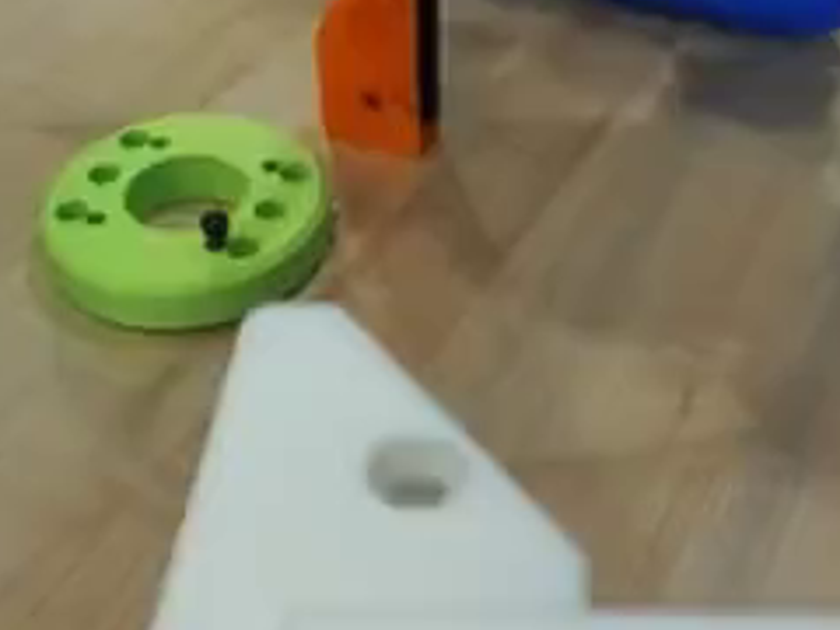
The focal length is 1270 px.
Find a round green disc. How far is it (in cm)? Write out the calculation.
Location: (152, 274)
Opposite edges: (43, 220), (330, 220)
Span in pixels = 330 - 43 = 287 px
Physical span ~ 8.7 cm
Depth = focal length * physical span / span in pixels = 1270 * 8.7 / 287 = 38.5 cm
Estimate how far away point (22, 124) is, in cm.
46.1
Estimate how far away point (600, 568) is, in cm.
33.0
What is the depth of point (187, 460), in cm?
34.8
